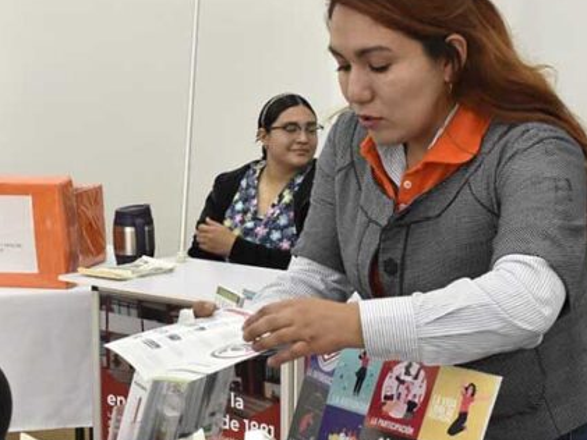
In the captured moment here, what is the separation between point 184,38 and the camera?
5.88 m

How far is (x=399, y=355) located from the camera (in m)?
1.56

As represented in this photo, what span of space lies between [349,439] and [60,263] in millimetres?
2300

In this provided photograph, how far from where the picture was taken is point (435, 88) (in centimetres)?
174

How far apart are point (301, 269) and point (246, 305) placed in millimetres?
134

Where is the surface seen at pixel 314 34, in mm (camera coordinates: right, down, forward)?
(92, -843, 6125)

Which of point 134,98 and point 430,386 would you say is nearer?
point 430,386

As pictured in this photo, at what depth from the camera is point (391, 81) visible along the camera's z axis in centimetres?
172

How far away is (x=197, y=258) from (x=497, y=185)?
2773 mm

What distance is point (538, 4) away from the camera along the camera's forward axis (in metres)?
4.29

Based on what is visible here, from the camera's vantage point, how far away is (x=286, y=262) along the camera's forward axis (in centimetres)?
416

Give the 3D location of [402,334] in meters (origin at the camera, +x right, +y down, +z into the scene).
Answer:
(0.12, 0.13, 1.54)

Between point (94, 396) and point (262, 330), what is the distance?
2413 millimetres

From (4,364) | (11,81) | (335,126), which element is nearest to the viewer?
(335,126)

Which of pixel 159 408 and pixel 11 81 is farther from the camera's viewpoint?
pixel 11 81

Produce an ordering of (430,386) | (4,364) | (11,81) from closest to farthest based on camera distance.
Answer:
1. (430,386)
2. (4,364)
3. (11,81)

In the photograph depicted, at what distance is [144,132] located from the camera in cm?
586

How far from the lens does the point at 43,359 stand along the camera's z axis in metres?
3.79

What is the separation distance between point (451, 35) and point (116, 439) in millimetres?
689

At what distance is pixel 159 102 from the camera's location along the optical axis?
5.87m

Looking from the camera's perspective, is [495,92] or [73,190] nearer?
[495,92]

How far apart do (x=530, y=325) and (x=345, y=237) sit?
0.42 m

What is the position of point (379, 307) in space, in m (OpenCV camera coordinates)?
(0.10, 0.10, 1.55)
